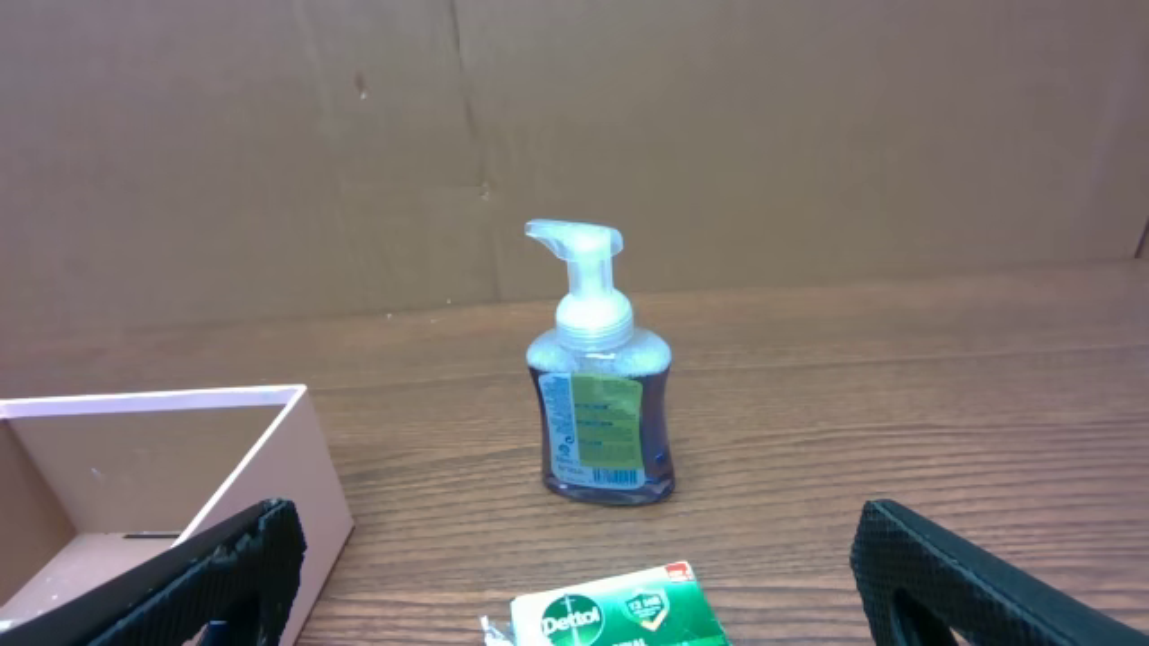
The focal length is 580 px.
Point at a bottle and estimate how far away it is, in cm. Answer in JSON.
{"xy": [596, 359], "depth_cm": 31.2}
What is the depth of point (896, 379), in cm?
44.4
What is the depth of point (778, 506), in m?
0.341
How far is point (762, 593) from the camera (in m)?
0.290
